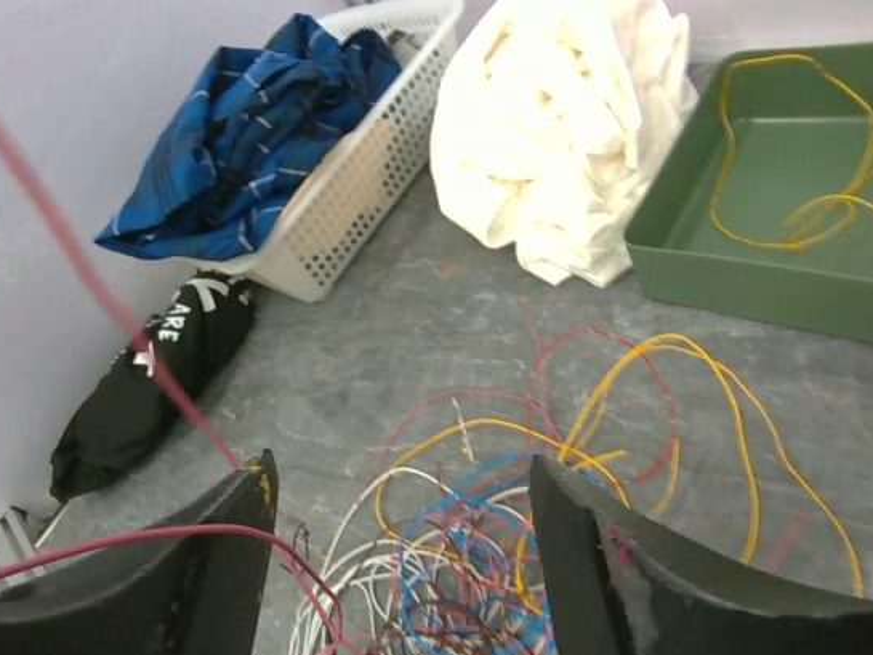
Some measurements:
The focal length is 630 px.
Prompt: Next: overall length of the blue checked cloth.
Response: 10.6 inches

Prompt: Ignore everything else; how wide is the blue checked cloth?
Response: 4.4 inches

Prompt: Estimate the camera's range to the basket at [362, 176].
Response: 22.6 inches

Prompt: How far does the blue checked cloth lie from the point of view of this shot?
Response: 19.9 inches

